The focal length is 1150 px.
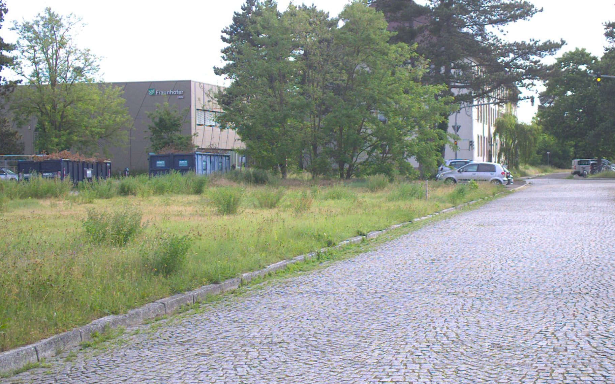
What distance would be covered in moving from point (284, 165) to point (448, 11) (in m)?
20.2

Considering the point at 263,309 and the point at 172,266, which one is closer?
the point at 263,309

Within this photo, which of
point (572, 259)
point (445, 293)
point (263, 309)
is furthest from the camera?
point (572, 259)

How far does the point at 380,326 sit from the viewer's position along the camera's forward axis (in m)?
10.7

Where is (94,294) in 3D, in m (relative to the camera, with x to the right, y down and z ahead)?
(-2.21, 1.06, 11.99)

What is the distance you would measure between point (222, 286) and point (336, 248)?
248 inches

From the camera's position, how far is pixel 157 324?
38.2 feet

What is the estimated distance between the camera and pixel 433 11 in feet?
258

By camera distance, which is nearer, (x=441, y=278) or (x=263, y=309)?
(x=263, y=309)

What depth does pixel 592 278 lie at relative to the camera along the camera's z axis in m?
14.7

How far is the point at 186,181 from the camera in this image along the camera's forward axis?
1939 inches

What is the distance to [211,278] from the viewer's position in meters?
14.4

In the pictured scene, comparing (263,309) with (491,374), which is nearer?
(491,374)

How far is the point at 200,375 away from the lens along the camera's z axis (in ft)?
28.1

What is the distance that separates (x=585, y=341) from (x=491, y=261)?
7606mm

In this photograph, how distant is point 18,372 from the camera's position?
29.7 feet

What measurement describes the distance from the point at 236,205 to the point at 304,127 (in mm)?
31075

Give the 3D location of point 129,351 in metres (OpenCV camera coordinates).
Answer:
(-1.52, 1.35, 9.86)

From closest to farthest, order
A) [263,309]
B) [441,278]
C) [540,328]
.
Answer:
1. [540,328]
2. [263,309]
3. [441,278]

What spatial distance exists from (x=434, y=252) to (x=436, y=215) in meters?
13.2

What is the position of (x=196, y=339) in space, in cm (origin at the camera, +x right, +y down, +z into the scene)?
(-98, 130, 1024)

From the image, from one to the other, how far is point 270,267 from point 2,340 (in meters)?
7.29

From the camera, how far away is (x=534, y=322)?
35.5ft
